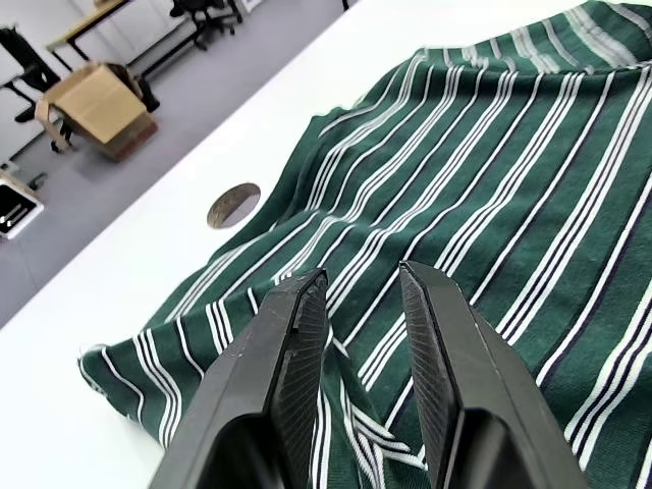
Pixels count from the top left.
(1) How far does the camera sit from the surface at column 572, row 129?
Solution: 0.214 meters
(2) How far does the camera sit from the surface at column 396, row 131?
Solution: 0.286 meters
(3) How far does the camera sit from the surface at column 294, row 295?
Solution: 0.075 meters
